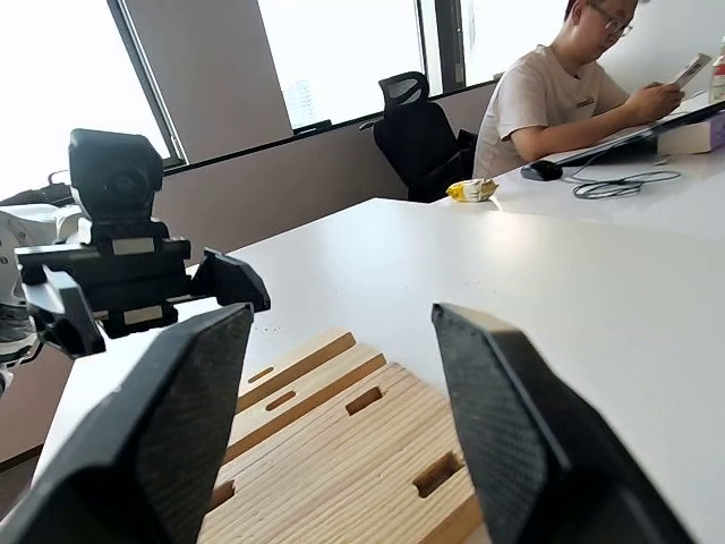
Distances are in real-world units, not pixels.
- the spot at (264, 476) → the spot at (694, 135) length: 0.952m
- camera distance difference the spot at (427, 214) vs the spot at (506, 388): 0.676m
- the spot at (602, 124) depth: 0.926m
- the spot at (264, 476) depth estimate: 0.225m
